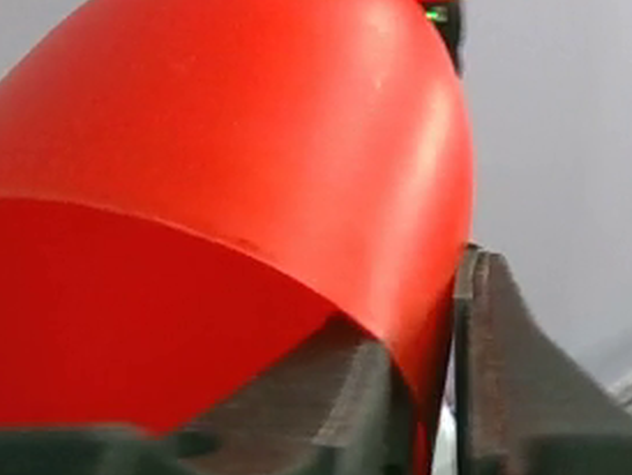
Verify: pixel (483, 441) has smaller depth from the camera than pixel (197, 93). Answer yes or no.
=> yes
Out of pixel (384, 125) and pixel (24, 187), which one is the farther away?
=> Pixel (384, 125) is further away.
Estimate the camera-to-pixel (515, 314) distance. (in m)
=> I'd say 0.109 meters.
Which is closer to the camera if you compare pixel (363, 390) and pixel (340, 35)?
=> The nearer one is pixel (363, 390).
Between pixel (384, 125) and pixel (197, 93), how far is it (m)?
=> Estimated: 0.026 meters.
